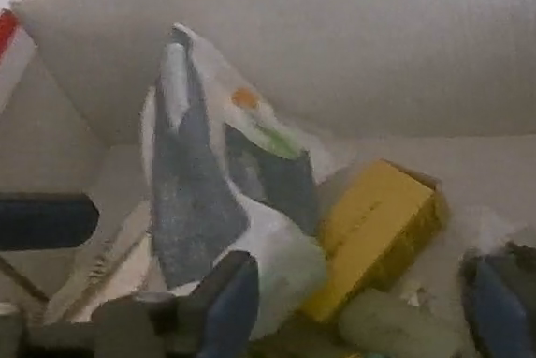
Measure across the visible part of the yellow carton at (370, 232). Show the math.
True size ≈ 7.2 cm
Opposite edges: (301, 312), (421, 175)
Apparent size = √((421 − 301)² + (312 − 175)²) = 182 px
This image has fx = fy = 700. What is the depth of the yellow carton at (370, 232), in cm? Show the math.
Depth = focal length × true size ÷ apparent size = 700 × 7.2 ÷ 182 = 27.7 cm
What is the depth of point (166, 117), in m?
0.24
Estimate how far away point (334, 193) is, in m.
0.32
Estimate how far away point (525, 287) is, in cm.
11.4
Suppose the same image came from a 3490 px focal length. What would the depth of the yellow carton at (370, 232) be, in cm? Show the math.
Depth = focal length × true size ÷ apparent size = 3490 × 7.2 ÷ 182 = 138.1 cm
